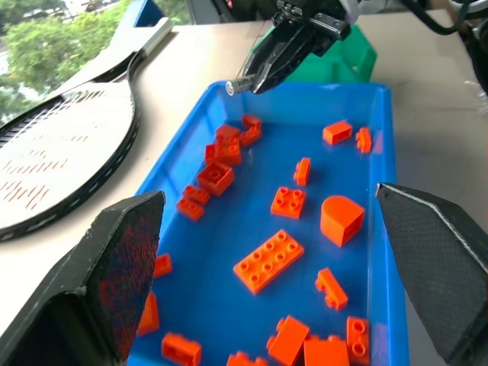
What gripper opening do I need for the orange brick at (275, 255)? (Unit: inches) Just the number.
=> 1.2
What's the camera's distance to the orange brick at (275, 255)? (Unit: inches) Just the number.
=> 10.3
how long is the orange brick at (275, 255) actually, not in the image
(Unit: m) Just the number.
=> 0.058
